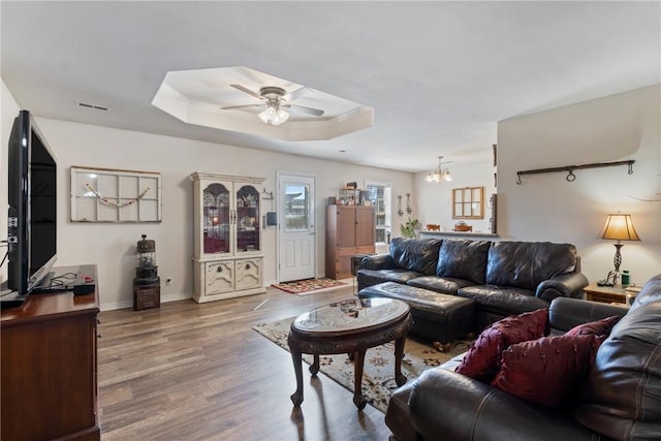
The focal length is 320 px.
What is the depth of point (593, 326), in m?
1.275
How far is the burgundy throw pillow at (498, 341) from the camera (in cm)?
125.4
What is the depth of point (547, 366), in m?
1.024
